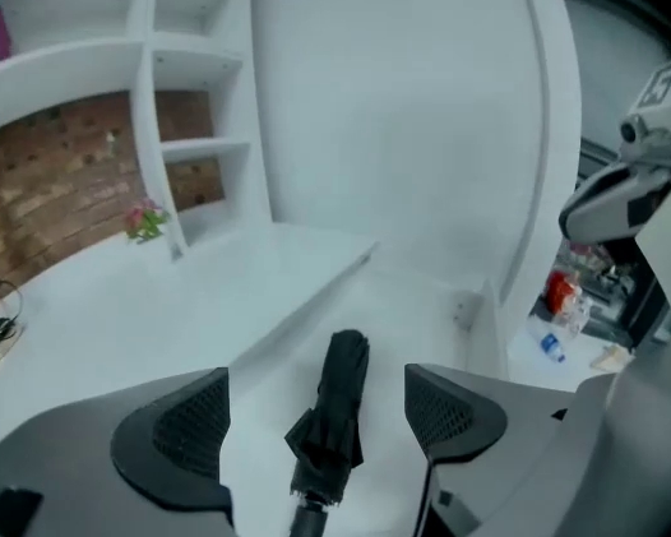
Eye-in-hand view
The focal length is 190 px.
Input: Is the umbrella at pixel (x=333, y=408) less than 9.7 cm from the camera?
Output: no
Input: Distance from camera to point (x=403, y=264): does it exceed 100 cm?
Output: no
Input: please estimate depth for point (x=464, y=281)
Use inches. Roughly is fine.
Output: Roughly 22 in.
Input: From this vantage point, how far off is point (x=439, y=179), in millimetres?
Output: The camera is 476 mm from point (x=439, y=179).
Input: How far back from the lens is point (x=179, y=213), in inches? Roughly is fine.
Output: About 21 in from the camera.
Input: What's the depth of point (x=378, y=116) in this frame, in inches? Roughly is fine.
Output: 18 in.
